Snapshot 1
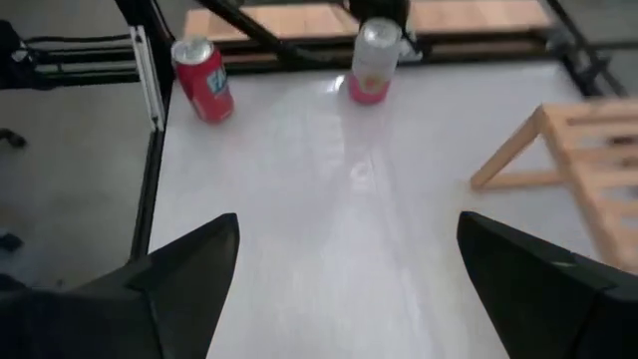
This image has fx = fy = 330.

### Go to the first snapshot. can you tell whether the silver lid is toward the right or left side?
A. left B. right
A. left

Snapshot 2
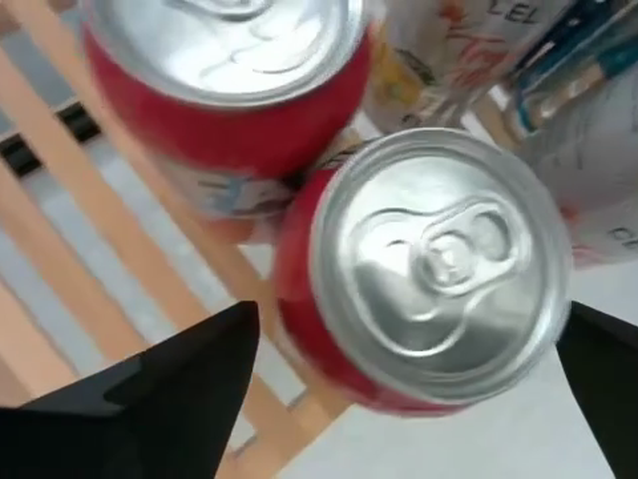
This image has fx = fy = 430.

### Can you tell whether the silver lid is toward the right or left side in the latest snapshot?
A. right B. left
A. right

